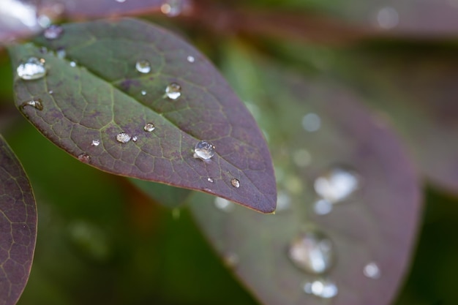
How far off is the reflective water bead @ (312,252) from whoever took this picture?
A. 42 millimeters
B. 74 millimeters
B. 74 millimeters

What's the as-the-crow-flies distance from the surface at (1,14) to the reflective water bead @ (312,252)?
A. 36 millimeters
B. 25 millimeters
A. 36 millimeters

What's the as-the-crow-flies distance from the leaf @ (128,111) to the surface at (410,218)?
32 millimeters

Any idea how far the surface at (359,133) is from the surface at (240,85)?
15 millimeters

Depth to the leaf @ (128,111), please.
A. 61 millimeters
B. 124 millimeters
A. 61 millimeters

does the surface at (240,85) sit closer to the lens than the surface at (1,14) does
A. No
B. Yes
A. No

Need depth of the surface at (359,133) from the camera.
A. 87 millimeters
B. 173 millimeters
A. 87 millimeters

